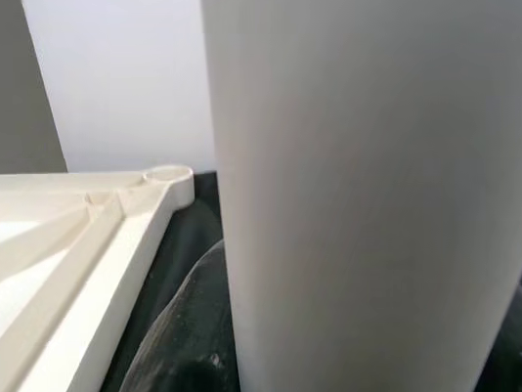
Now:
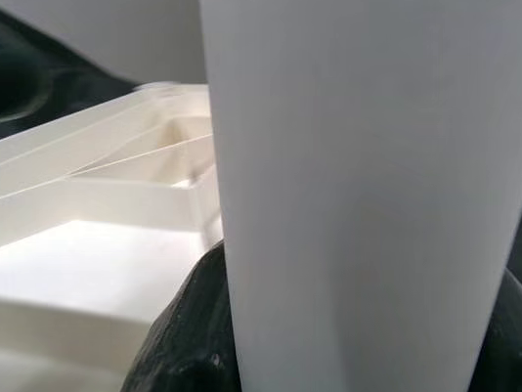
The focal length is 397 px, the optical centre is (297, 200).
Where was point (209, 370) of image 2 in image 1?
on the gripper
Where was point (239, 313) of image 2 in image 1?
moved
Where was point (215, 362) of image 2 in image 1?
on the gripper
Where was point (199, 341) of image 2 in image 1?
on the gripper
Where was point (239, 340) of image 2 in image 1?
moved
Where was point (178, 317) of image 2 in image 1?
on the gripper
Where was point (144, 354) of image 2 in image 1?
on the gripper
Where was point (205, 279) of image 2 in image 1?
on the gripper
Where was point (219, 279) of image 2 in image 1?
on the gripper
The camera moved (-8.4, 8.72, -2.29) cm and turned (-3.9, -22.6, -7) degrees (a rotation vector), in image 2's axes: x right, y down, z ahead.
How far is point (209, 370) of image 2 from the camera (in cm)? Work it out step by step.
Match in image 1: it moves with the camera, so can't triangulate
Depth ~ 5.6 cm
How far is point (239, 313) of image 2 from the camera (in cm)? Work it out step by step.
Match in image 1: it moved, so can't triangulate
Depth ~ 6.0 cm
